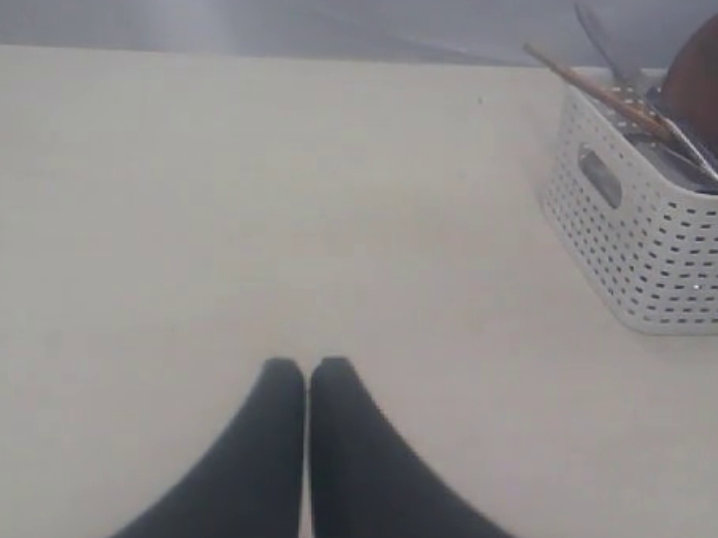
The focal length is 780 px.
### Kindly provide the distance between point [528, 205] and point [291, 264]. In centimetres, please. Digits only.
17.2

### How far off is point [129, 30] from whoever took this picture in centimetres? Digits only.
67.7

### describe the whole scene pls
The camera looks over a light cream surface that is mostly bare, with a blurry greyish background along the top. A white plastic basket with holes sits at the right edge, holding long-handled utensils and a reddish-brown rounded item. Two dark gripper fingers reach in from the bottom and aren't holding anything visible.

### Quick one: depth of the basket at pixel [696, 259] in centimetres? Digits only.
38.7

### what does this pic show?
A mostly empty pale tabletop with a white perforated basket of utensils at the right and dark gripper fingers at the bottom.

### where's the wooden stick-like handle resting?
in the white basket

